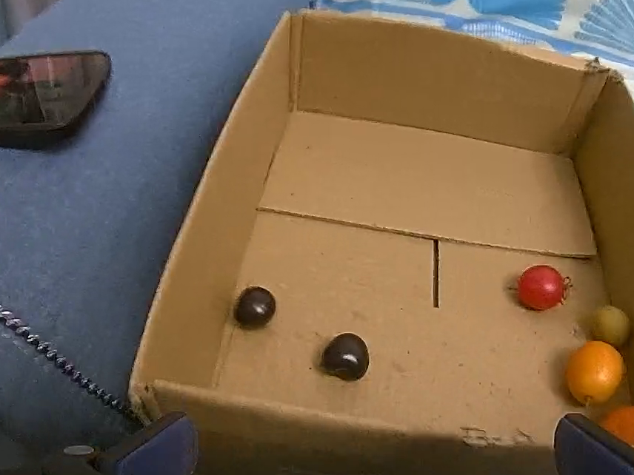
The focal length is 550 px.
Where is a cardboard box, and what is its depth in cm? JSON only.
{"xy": [388, 172], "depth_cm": 43.5}
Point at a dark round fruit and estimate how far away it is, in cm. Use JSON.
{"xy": [347, 356], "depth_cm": 30.7}
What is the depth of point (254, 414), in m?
0.20
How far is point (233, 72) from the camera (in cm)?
37.7
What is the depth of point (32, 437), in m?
0.21
